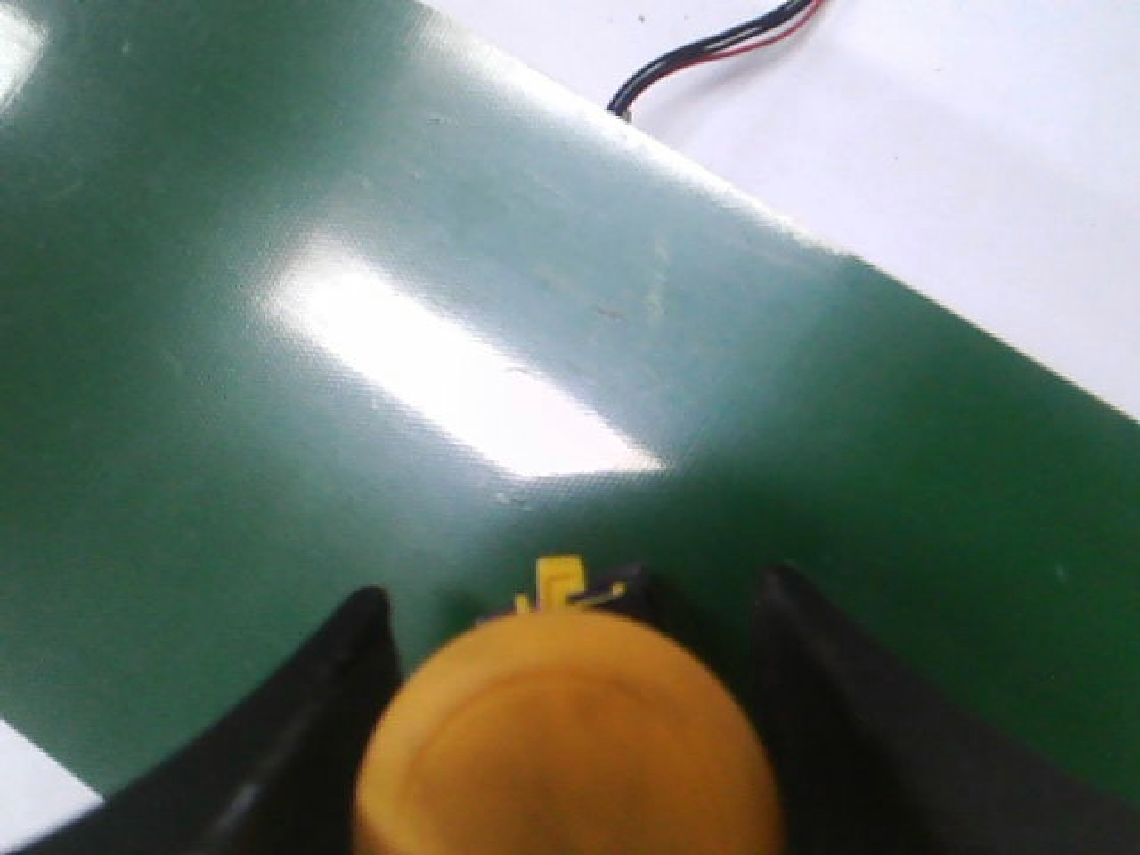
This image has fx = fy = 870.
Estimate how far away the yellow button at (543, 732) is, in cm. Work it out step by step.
Physical size ≈ 3.8 cm
Endpoints: (374, 732), (752, 732)
Size in pixels = 752 - 374 = 378 px
Distance = focal length × physical size / size in pixels = 870 × 3.8 / 378 = 8.7 cm
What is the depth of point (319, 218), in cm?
16.0
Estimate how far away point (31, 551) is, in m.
0.155
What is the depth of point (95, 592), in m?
0.154
